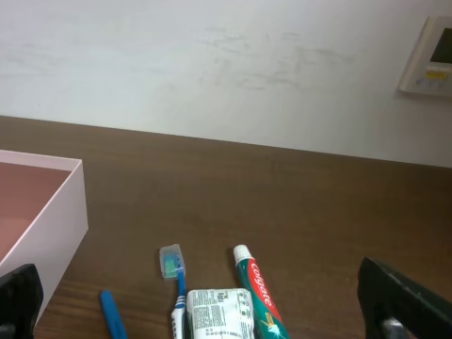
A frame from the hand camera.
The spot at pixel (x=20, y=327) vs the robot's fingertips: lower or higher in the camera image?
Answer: Lower.
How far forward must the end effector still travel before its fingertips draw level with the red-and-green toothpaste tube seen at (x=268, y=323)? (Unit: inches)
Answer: 4.1 inches.
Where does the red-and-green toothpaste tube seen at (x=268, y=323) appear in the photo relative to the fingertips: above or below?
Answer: Below.
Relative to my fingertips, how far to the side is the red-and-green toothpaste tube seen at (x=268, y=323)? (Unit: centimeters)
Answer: Right by 6.7 centimeters.
